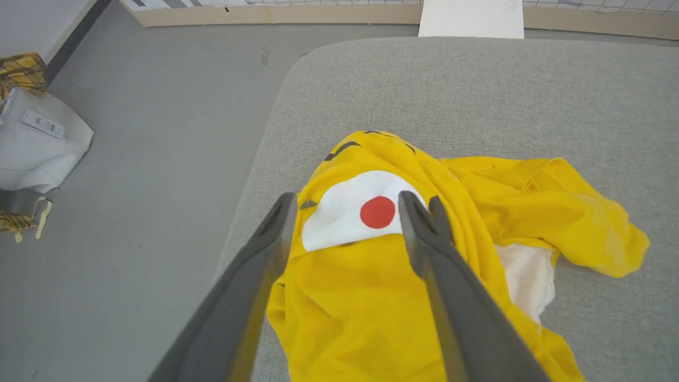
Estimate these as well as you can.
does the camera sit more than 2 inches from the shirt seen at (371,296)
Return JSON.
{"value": true}
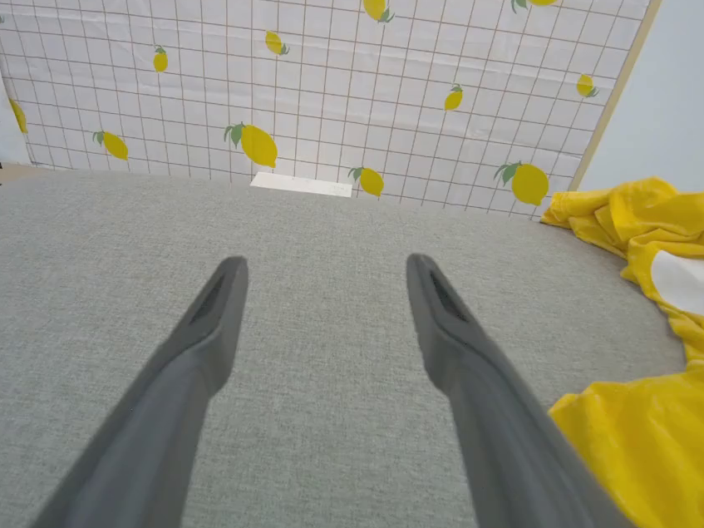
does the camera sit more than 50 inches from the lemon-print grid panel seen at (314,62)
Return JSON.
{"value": false}
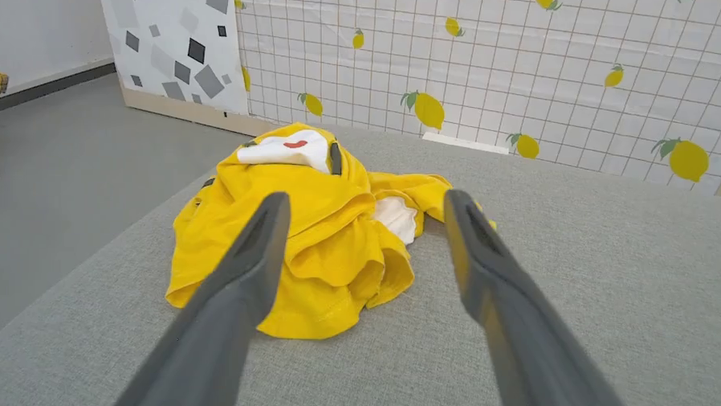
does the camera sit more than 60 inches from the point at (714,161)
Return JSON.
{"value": false}
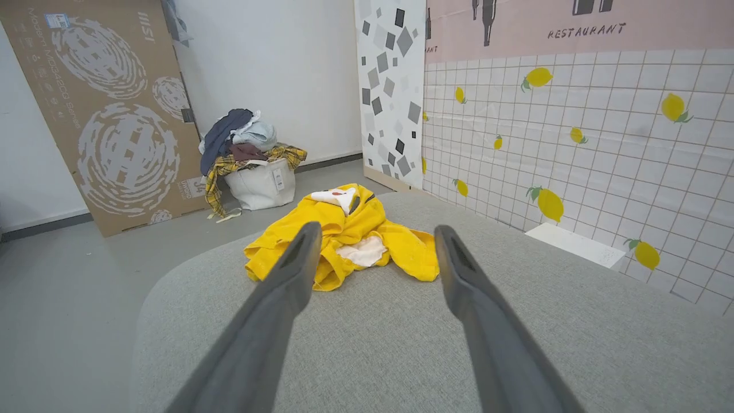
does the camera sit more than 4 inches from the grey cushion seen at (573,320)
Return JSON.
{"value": true}
